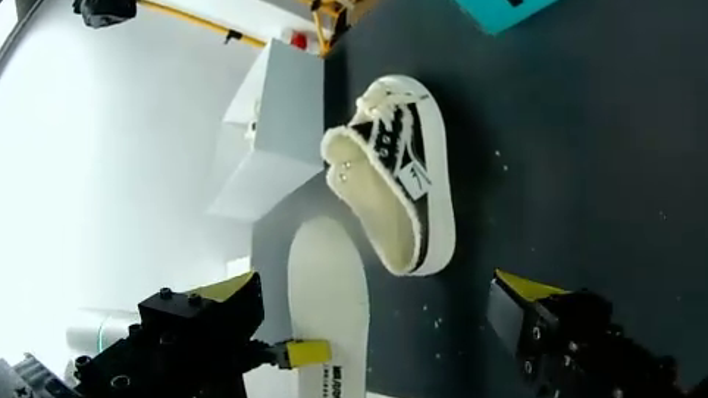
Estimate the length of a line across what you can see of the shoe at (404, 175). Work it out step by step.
Physical span ≈ 13.1 cm
Edge pixels: (328, 184), (446, 171)
Span in the image = √((446 − 328)² + (184 − 171)²) = 119 px
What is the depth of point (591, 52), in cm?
23.2
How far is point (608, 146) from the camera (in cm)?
21.0
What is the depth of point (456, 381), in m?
0.265
